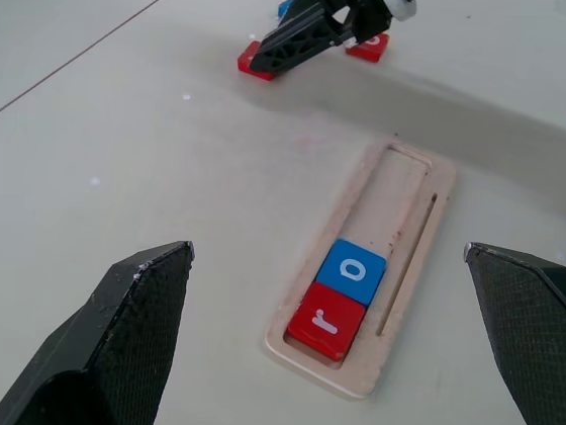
the wooden tray located at (x=412, y=225) observed depth (cm) = 24.3
lens-to-spot at (x=240, y=105) distance (cm) = 29.5
measured depth of the spot at (x=216, y=84) (cm) = 30.5
the spot at (x=205, y=145) distance from lens (cm) = 27.3
farther target (the spot at (x=418, y=332), the spot at (x=487, y=90)) = spot at (x=487, y=90)
